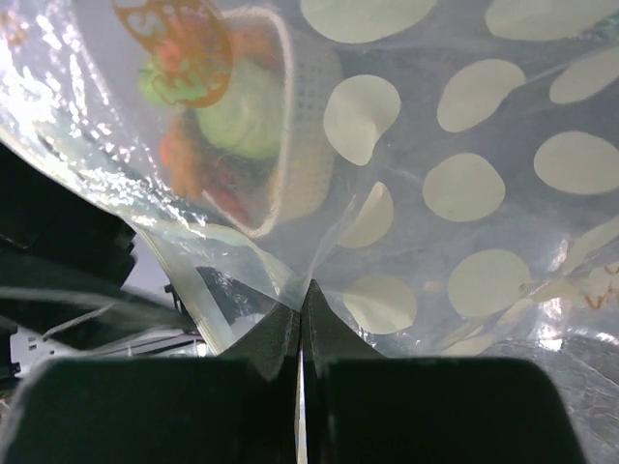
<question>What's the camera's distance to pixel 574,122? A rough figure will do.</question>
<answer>22 centimetres</answer>
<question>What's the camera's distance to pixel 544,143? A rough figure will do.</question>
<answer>23 centimetres</answer>
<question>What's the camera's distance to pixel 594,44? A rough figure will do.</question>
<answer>21 centimetres</answer>
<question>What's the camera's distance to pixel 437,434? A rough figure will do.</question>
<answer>3 centimetres</answer>
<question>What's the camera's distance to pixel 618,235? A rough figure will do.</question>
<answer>21 centimetres</answer>
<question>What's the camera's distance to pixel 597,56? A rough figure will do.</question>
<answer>21 centimetres</answer>
